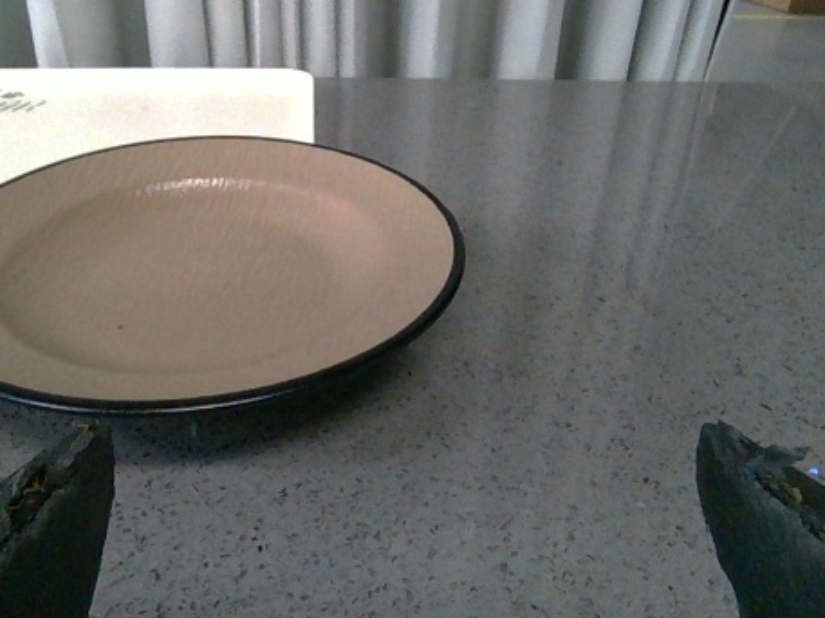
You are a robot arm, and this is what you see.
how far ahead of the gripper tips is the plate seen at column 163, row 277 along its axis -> Approximately 21.2 centimeters
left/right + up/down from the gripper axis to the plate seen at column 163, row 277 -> Left 8.6 centimeters, down 9.5 centimeters
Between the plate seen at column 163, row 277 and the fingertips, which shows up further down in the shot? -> The fingertips
